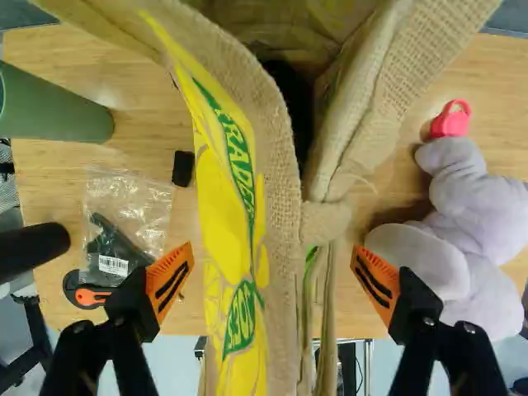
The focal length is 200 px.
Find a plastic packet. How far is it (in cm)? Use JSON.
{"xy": [127, 205], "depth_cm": 36.7}
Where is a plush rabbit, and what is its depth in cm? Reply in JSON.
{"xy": [475, 231], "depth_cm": 26.7}
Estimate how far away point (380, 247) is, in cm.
32.1
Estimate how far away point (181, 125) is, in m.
0.349
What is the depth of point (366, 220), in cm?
38.0
